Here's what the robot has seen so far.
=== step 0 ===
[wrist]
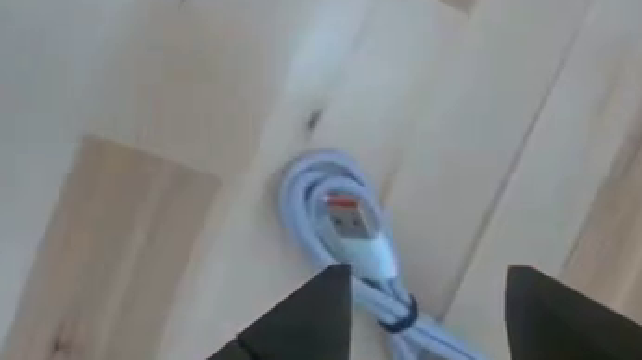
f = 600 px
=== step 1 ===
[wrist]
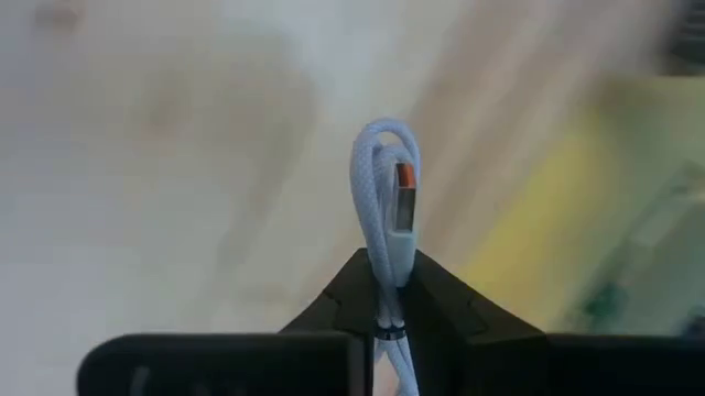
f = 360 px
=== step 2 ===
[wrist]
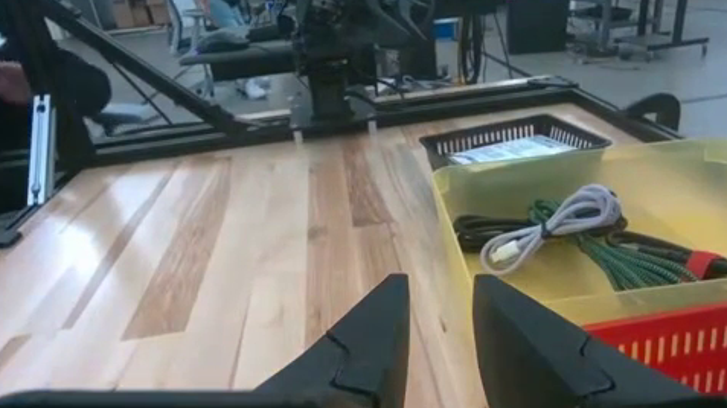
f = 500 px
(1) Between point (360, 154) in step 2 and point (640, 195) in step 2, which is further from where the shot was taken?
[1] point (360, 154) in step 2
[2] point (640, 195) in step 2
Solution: 1
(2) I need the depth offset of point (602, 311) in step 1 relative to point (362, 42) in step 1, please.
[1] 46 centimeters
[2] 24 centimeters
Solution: 2
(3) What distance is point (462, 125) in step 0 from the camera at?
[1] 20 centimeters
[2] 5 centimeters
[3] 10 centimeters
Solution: 1
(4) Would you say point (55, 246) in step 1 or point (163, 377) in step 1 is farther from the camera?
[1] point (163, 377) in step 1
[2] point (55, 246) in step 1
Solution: 2
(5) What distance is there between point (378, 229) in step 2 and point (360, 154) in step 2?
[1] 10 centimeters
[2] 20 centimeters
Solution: 2
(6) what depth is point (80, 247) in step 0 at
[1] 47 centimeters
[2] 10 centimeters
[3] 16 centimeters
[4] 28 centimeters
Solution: 3
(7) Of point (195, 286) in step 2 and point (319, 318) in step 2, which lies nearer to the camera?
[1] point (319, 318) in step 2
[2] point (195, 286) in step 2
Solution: 1
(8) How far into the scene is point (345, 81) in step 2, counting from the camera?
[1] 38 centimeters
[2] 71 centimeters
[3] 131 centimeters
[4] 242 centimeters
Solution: 2
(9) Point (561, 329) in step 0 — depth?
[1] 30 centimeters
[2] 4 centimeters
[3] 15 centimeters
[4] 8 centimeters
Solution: 4
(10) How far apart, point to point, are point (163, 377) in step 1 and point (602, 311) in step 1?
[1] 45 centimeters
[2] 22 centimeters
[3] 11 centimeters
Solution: 1
